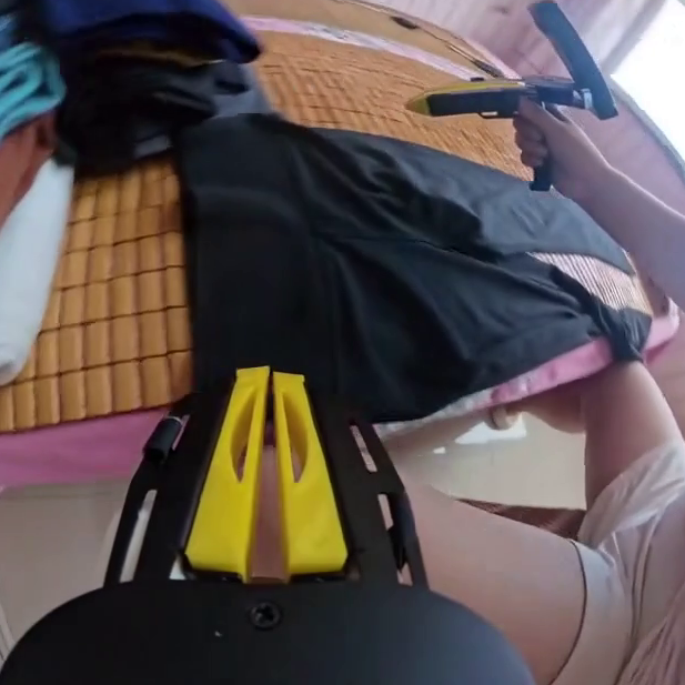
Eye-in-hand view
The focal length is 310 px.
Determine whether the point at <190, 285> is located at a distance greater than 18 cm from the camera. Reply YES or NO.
YES
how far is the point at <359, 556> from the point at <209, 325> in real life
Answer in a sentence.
Going straight from the point at <209, 325> to the point at <359, 556> covers 22 cm.
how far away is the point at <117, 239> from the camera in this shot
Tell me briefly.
The depth of the point at <117, 239> is 24 cm.
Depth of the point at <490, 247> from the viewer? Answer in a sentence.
The camera sees the point at <490, 247> at a depth of 39 cm.
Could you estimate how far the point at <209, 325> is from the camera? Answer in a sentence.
The camera sees the point at <209, 325> at a depth of 24 cm.
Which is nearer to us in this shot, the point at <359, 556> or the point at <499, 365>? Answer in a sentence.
Between the point at <359, 556> and the point at <499, 365>, the lens is nearest to the point at <359, 556>.
